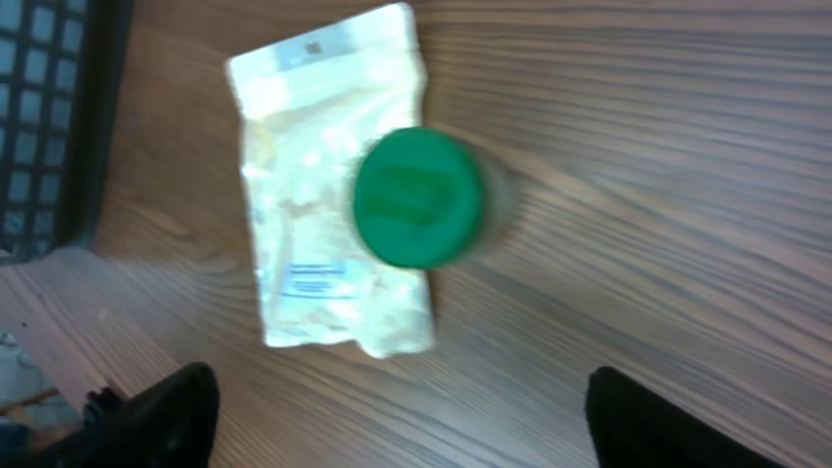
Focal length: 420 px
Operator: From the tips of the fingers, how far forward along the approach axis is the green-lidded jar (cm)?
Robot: 10.6 cm.
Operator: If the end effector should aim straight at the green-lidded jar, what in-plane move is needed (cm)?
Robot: 0.7 cm to the right / 0.8 cm up.
